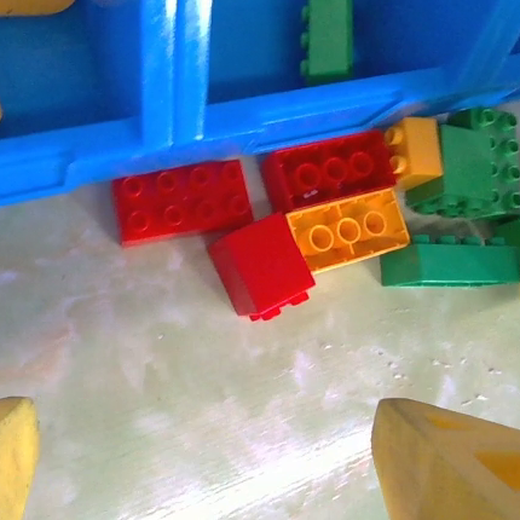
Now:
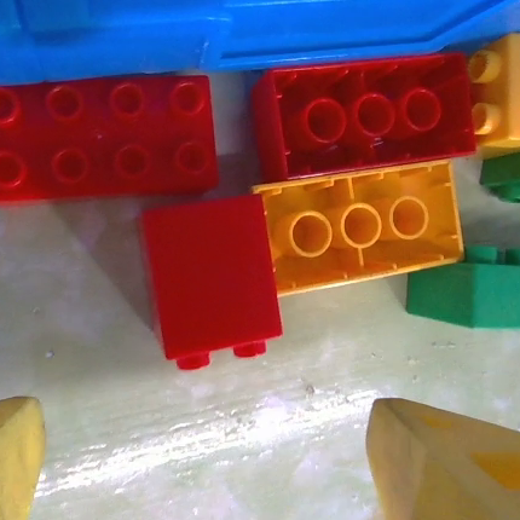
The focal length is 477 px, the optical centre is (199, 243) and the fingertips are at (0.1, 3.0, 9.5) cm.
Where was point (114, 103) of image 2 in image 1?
[192, 179]
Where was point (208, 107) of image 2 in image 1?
[242, 176]
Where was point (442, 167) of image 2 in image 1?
[388, 192]
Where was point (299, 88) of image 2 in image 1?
[291, 160]
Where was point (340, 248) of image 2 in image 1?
[338, 247]
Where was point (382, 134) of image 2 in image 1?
[342, 180]
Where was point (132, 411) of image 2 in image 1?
[214, 368]
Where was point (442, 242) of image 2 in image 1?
[396, 235]
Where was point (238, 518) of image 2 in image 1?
[292, 435]
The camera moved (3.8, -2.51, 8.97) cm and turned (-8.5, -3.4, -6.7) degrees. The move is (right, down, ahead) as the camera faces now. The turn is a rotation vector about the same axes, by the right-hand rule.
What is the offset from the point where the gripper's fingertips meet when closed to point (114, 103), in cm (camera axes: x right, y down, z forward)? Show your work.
In image 1: (192, 179)
Lens distortion: small
With the camera's turn undone = (192, 179) rotated by (8.5, 3.4, 6.7) degrees = (233, 106)
Disparity in x = 233 - 114 = 119 px
Pixels from centre = 233 - 199 = 34 px
Depth = (focal length · move right - pixels from centre · move ahead) / disparity = (477 · 3.8 - 34 · 8.97) / 119 = (1812.6 - 304.98) / 119 = 1507.62 / 119 = 12.7 cm
Right of the camera = (x - centre x) · depth / focal length = (114 - 199) · 12.7 / 477 = -2.3 cm
Down from the camera = (y - centre y) · depth / focal length = (103 - 243) · 12.7 / 477 = -3.7 cm
From the fingertips = (right, down, depth) - fingertips = (-2.3, -3.7, 12.7) - (0.1, 3.0, 9.5) = (-2.4, -6.7, 3.2) cm
Between the fingers? no
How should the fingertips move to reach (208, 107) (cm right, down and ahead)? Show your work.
In image 1: (242, 176)
Lens distortion: small
With the camera's turn undone = (242, 176) rotated by (8.5, 3.4, 6.7) degrees = (285, 109)
Disparity in x = 285 - 208 = 77 px
Pixels from centre = 285 - 199 = 86 px
Depth = (focal length · move right - pixels from centre · move ahead) / disparity = (477 · 3.8 - 86 · 8.97) / 77 = (1812.6 - 771.42) / 77 = 1041.18 / 77 = 13.5 cm
Right of the camera = (x - centre x) · depth / focal length = (208 - 199) · 13.5 / 477 = 0.3 cm
Down from the camera = (y - centre y) · depth / focal length = (107 - 243) · 13.5 / 477 = -3.8 cm
From the fingertips = (right, down, depth) - fingertips = (0.3, -3.8, 13.5) - (0.1, 3.0, 9.5) = (0.2, -6.8, 4.0) cm
Between the fingers? no
